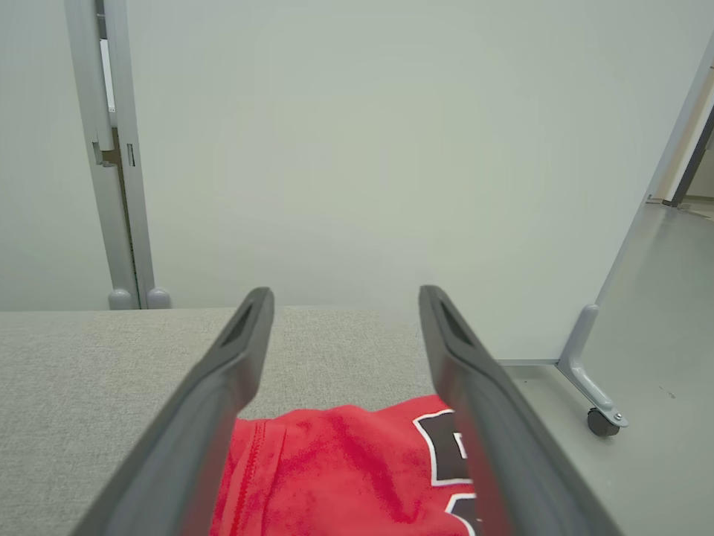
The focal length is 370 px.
(1) Which is closer to where the photo was taken from, the spot at pixel (374,278) or the spot at pixel (463,413)?
Solution: The spot at pixel (463,413), it seems.
(2) Between the spot at pixel (94,407) and the spot at pixel (663,125), which is at greater depth?
Solution: The spot at pixel (663,125) is the farther one.
(3) How far is the spot at pixel (248,465) from me, looking through this camera? Round it.
Solution: The camera is 18 cm from the spot at pixel (248,465).
(4) How much distance separates the camera from the spot at pixel (173,119)? Round it.
Solution: About 56 cm.
(5) What is the distance between the camera and the spot at pixel (482,116)? Round it.
Solution: Roughly 66 cm from the viewpoint.
(6) what's the real distance the spot at pixel (374,278) to the spot at pixel (663,125)
Round it.
Solution: Looks like 63 cm.
